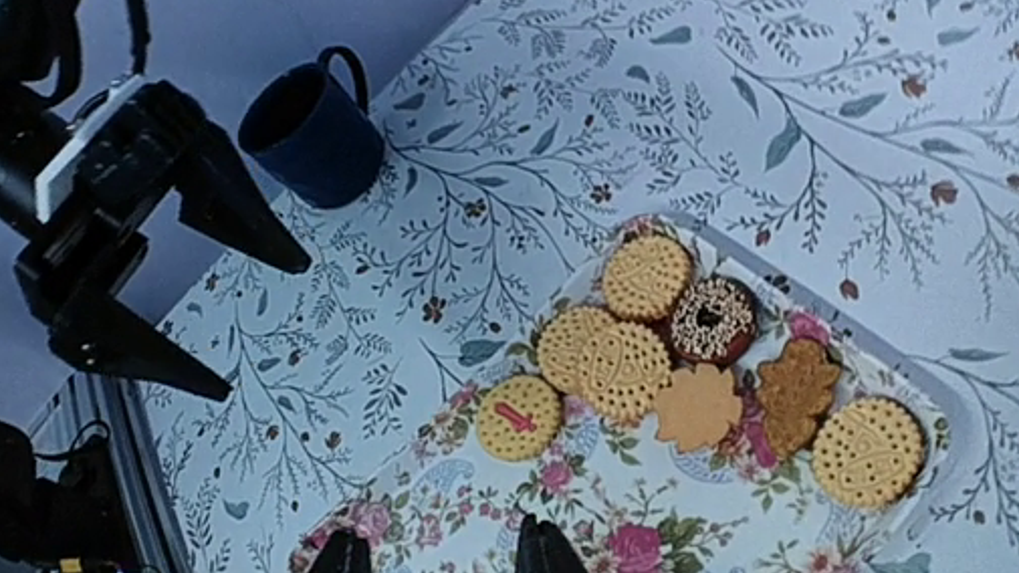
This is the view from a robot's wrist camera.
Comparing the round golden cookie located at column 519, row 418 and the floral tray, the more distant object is the round golden cookie.
